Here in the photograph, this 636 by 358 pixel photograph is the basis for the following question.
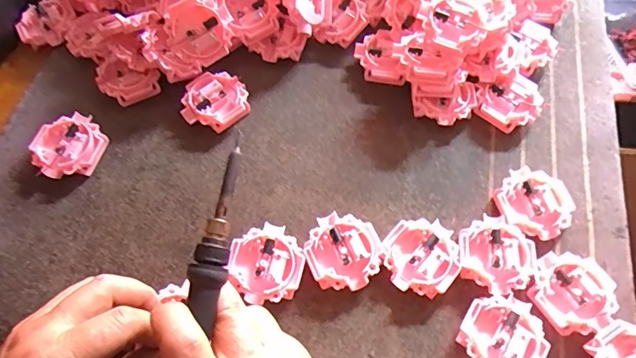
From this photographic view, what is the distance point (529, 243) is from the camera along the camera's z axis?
321mm

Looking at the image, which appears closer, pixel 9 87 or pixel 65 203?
pixel 65 203

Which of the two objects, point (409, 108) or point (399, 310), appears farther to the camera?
point (409, 108)

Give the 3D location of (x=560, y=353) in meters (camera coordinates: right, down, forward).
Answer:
(0.161, 0.116, 0.300)

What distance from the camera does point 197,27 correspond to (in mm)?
369

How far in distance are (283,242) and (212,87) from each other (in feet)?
0.491

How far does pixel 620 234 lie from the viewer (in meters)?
0.338

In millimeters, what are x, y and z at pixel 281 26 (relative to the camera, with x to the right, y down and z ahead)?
(-33, -137, 408)

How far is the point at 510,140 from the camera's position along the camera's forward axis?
376 millimetres

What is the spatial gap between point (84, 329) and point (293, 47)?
27.6 cm

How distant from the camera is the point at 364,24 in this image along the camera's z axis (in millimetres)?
410

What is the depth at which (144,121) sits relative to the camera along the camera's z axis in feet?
1.234

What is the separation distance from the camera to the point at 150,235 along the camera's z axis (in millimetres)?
333

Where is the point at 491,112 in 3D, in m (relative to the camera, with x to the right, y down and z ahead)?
(0.143, -0.055, 0.372)

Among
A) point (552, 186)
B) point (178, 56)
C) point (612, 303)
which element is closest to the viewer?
point (612, 303)

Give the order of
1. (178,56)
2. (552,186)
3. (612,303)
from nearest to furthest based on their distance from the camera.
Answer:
(612,303)
(552,186)
(178,56)

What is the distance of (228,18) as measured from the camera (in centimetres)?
38.4

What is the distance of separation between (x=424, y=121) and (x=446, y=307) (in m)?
0.153

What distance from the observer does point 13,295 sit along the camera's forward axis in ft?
1.016

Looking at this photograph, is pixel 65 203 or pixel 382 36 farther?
pixel 382 36

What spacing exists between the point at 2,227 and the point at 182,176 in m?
0.132

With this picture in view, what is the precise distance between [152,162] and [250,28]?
0.142 meters

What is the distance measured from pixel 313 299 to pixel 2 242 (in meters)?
0.229
